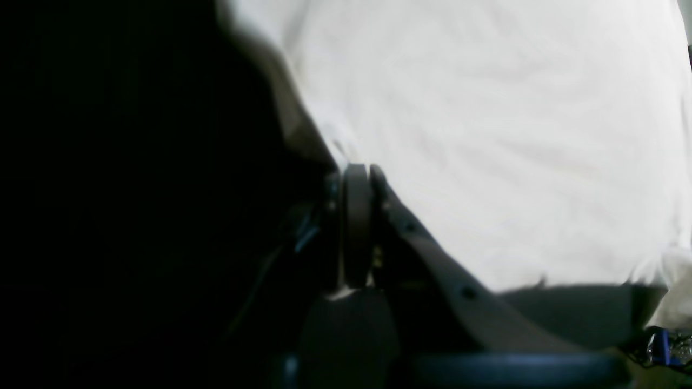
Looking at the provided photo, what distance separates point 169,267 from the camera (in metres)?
0.124

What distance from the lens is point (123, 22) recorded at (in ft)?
0.393

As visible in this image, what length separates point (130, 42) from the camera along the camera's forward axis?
0.121 m

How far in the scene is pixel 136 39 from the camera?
12.2 cm

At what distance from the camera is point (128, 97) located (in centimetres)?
12.0
